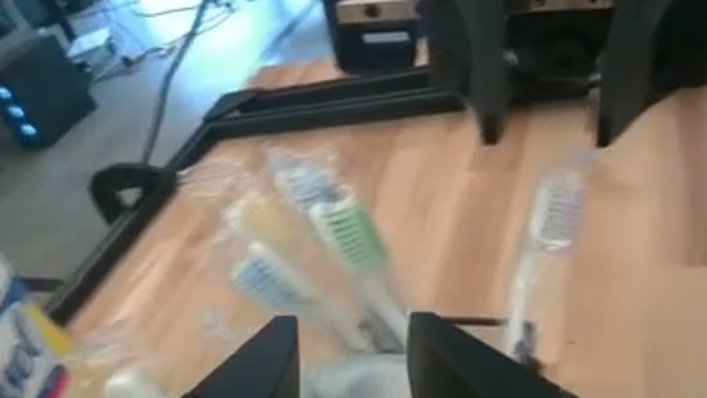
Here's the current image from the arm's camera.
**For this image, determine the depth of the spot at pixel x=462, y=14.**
It's 20.7 cm away.

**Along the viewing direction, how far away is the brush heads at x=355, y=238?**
It's roughly 19.5 cm from the lens.

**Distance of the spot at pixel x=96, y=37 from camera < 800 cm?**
Yep.

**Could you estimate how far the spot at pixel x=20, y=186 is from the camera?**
304.4 cm, roughly.

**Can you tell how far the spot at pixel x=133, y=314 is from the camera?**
The camera is 49.9 cm from the spot at pixel x=133, y=314.

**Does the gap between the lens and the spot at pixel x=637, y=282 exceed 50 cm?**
Nope.

